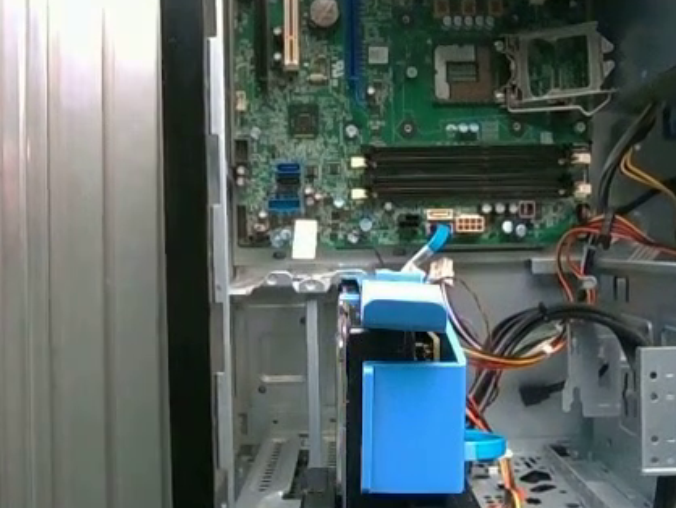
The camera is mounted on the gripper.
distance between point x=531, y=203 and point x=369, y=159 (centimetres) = 11
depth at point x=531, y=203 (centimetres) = 43
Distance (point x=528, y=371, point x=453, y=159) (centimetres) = 16
